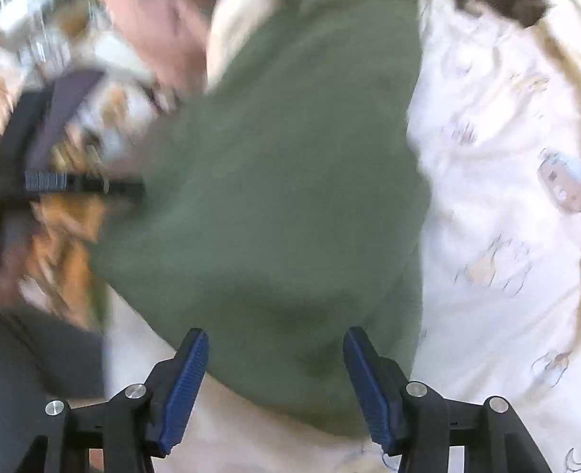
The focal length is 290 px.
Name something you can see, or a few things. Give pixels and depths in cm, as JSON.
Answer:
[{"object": "cream sheet", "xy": [526, 238], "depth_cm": 13.4}]

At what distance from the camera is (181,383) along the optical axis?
7.9 centimetres

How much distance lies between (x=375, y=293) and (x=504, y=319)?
0.254 ft

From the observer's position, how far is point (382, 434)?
2.46 inches

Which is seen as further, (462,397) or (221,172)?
(221,172)

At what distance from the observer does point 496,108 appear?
18.0cm

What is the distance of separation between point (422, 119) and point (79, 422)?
27.2 centimetres

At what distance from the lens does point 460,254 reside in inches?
5.98

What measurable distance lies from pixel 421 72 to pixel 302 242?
0.21 metres

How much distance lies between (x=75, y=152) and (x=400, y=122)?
1.79 meters

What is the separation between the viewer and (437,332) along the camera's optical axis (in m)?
0.14

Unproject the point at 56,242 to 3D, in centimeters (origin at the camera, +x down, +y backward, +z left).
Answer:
(0.1, -129.7, 134.4)

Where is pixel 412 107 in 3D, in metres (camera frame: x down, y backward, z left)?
(-0.112, -0.219, -0.105)

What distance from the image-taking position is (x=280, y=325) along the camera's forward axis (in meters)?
0.15

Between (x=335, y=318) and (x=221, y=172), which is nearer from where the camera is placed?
(x=335, y=318)

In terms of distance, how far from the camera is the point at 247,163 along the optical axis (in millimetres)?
209

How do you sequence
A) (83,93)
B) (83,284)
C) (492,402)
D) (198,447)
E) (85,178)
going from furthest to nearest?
(83,284) → (83,93) → (85,178) → (198,447) → (492,402)

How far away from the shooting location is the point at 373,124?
0.20m
